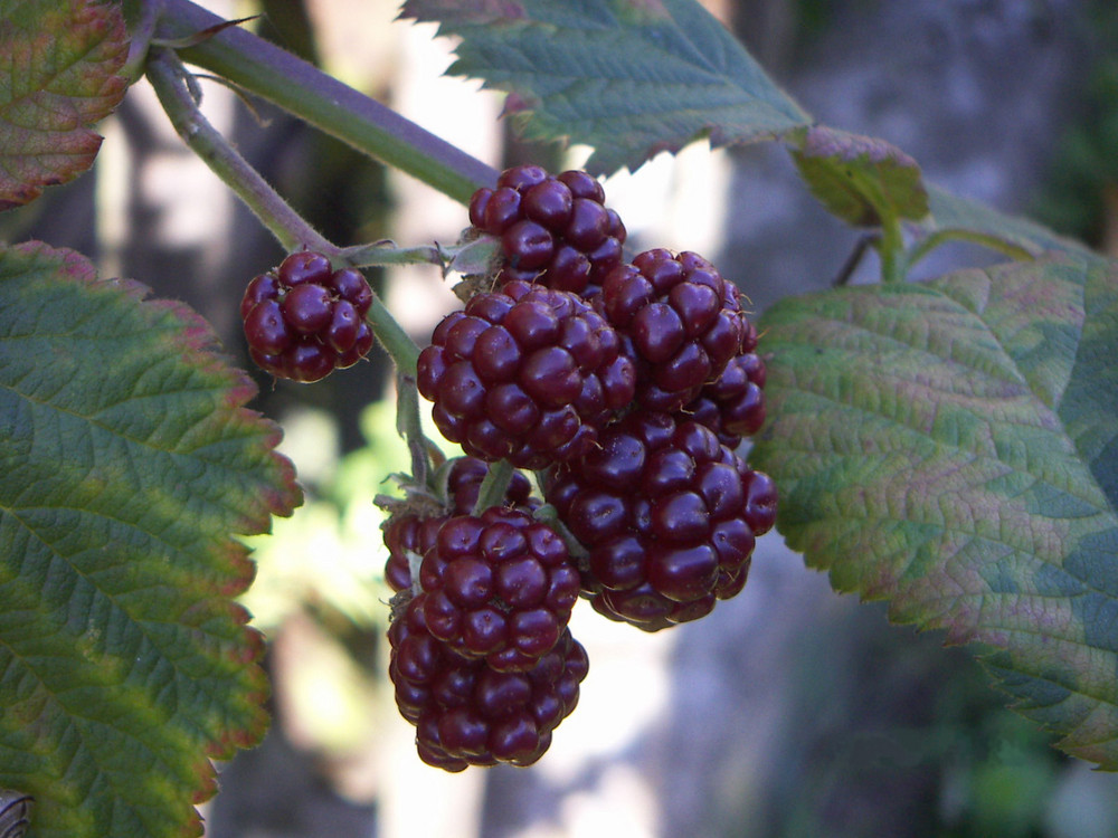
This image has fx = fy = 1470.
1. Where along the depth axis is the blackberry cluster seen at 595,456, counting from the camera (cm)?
13.5 centimetres
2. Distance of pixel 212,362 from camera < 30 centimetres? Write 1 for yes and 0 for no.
1
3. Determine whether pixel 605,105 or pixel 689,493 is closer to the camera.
pixel 689,493
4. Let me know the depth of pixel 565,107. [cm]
18.9 centimetres
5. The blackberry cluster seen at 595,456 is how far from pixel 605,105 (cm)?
7.1 centimetres
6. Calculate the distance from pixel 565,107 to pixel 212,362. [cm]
6.6 centimetres
